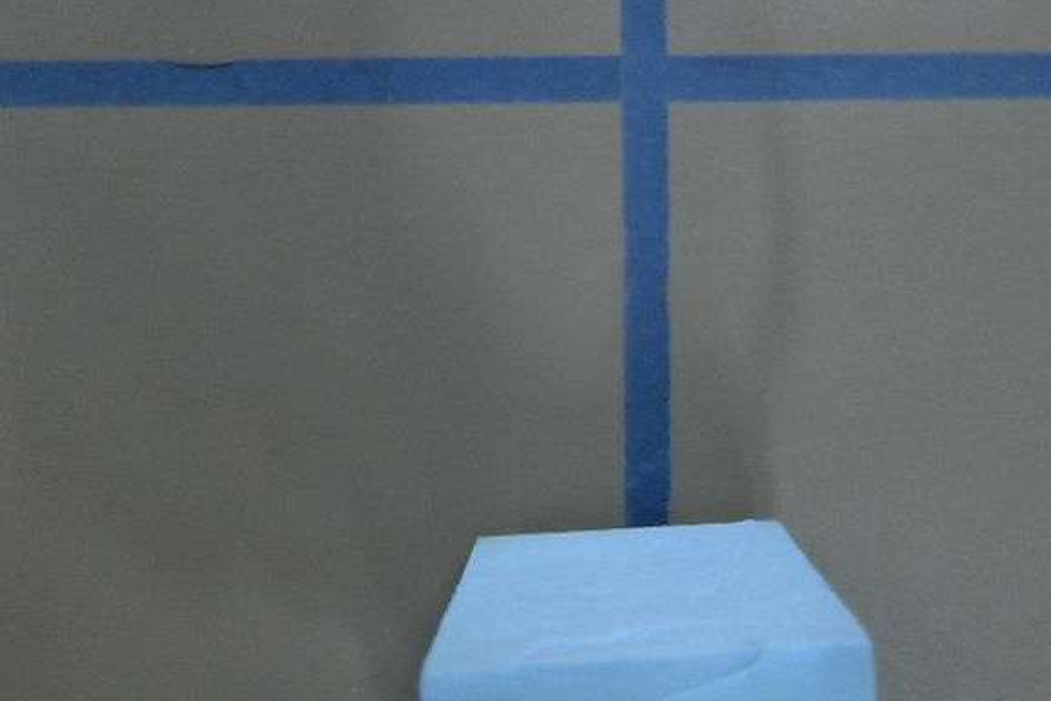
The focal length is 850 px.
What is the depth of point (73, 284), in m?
0.18
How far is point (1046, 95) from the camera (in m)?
0.18
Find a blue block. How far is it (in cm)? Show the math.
Position in the image: (705, 625)
Edge pixels: (441, 625), (858, 625)
Span in the image = 858 - 441 = 417 px
Real span ≈ 6.3 cm
Distance = focal length · real span / span in the image = 850 · 6.3 / 417 = 12.8 cm
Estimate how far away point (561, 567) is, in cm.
15.2
